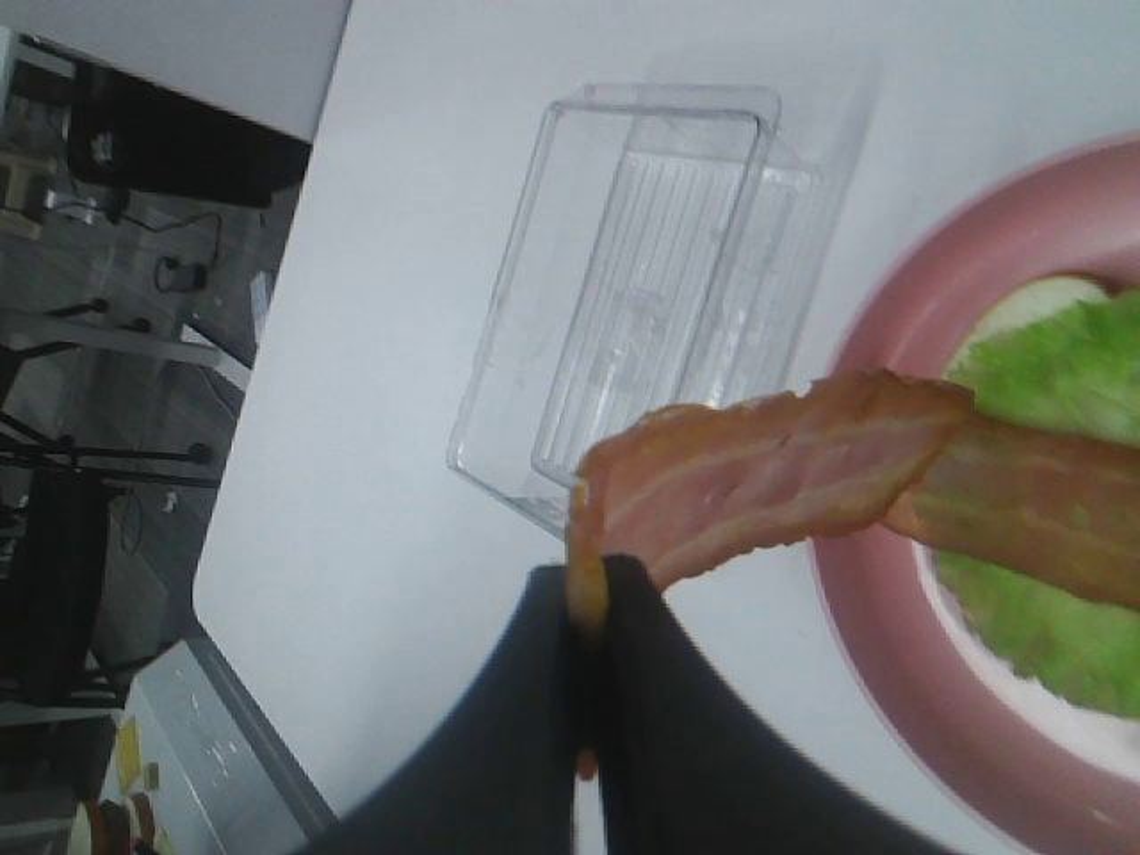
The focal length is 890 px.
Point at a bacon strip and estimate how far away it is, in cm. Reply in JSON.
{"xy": [1026, 499], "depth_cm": 26.6}
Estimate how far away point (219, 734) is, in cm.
116.1
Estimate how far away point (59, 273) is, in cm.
369.4
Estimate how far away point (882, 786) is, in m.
0.314
